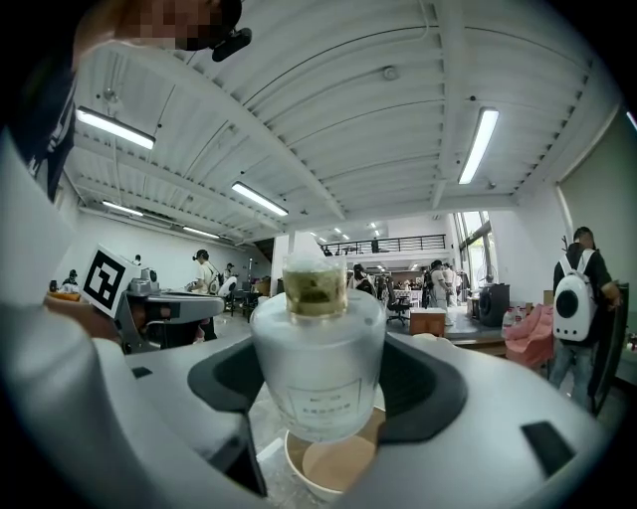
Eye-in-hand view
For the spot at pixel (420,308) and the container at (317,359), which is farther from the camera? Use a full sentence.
Between the spot at pixel (420,308) and the container at (317,359), the more distant from the lens is the spot at pixel (420,308).
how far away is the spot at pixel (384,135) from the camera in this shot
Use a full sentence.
From the viewpoint of this photo, the spot at pixel (384,135) is 4.7 ft away.
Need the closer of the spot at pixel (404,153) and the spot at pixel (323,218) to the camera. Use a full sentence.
For the spot at pixel (404,153) versus the spot at pixel (323,218), closer to the camera is the spot at pixel (404,153).
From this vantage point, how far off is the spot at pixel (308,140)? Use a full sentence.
Looking through the camera, the spot at pixel (308,140) is about 5.2 ft away.
